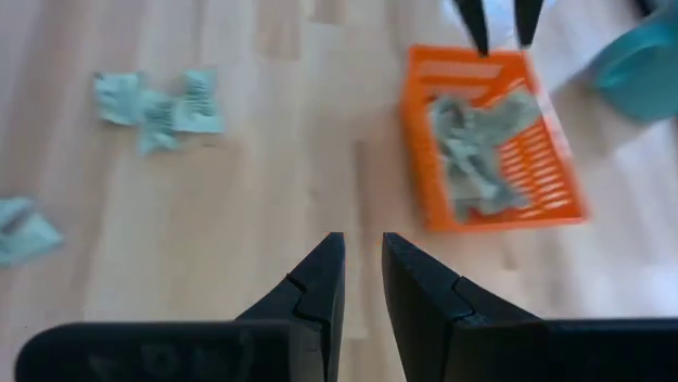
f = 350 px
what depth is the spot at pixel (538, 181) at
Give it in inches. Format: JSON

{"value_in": 11.2}

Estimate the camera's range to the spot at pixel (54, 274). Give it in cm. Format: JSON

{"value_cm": 21.6}

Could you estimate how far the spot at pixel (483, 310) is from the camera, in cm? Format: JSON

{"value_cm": 6.2}

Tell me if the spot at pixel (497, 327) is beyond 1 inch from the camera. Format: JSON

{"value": true}

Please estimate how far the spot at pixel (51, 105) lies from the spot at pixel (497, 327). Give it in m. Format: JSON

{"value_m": 0.320}

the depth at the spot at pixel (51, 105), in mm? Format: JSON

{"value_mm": 253}

